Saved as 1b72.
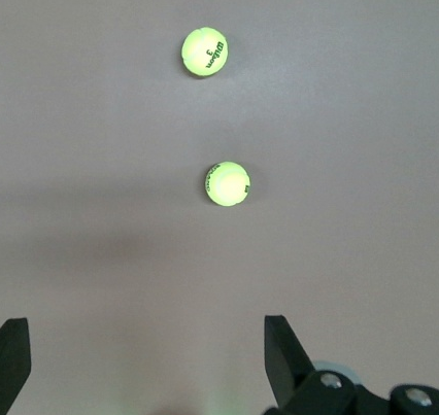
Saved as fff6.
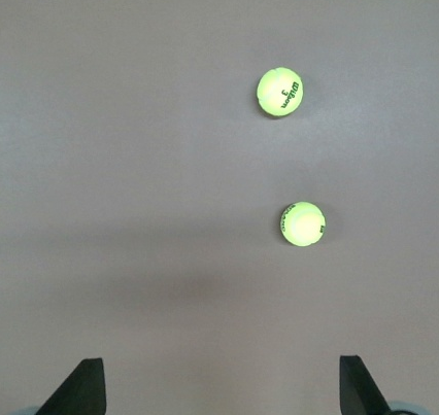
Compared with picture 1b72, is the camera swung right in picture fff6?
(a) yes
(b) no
b

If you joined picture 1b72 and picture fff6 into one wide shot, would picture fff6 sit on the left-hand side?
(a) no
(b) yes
b

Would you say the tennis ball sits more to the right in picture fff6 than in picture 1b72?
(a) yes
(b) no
a

